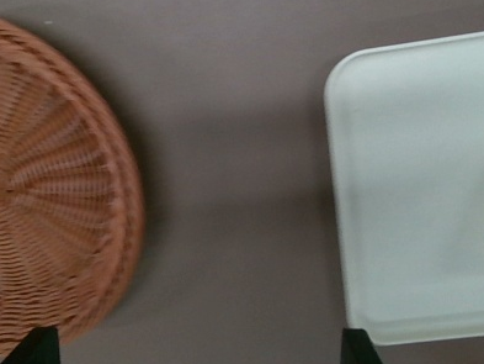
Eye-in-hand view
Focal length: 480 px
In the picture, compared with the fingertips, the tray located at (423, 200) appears higher.
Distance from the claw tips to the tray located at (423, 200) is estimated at 30 cm.
